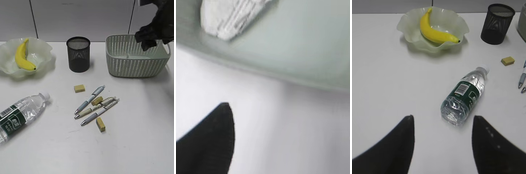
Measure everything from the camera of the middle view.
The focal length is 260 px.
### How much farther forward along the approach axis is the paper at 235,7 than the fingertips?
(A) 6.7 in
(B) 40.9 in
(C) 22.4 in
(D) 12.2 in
(A) 6.7 in

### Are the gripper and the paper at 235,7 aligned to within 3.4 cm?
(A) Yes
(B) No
(B) No

